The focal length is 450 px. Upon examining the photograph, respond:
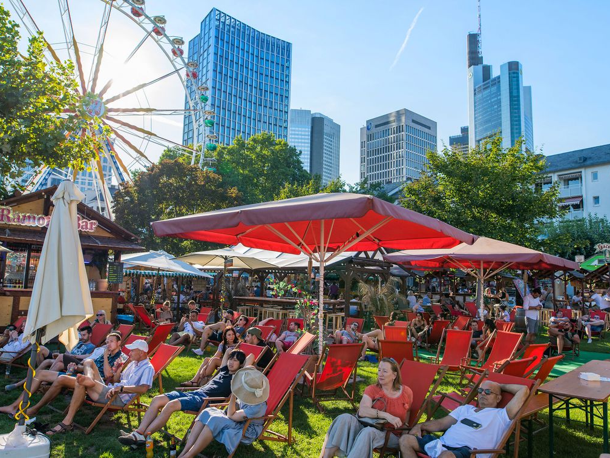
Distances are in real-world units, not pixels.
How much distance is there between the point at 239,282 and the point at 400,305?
22.3 ft

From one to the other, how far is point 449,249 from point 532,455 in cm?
647

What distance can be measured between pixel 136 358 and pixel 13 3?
16692 millimetres

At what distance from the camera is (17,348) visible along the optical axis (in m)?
6.75

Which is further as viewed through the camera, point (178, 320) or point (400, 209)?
point (178, 320)

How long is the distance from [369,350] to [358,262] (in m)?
5.16

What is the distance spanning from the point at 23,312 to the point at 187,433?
31.3 feet

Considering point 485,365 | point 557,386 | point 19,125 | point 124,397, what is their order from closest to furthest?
1. point 557,386
2. point 124,397
3. point 485,365
4. point 19,125

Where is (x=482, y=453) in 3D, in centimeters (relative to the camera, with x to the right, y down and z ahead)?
(123, 155, 320)

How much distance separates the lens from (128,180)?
2296 centimetres

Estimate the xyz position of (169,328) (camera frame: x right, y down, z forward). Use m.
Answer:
(-2.08, 1.52, 6.89)

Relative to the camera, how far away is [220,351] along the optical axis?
626 centimetres

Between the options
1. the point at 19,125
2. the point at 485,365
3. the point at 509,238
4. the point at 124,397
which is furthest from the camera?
the point at 509,238

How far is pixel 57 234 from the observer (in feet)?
13.2

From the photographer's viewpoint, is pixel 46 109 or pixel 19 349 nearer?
pixel 19 349

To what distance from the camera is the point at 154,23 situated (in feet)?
71.1

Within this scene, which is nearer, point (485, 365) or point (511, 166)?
point (485, 365)

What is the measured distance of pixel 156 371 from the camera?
531 centimetres

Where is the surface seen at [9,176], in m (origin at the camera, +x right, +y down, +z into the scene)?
(-8.01, -1.42, 12.03)

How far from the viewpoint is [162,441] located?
13.9ft

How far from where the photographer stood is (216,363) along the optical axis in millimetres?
5897

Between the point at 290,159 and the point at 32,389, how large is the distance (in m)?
37.9

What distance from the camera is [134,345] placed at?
4.95 metres
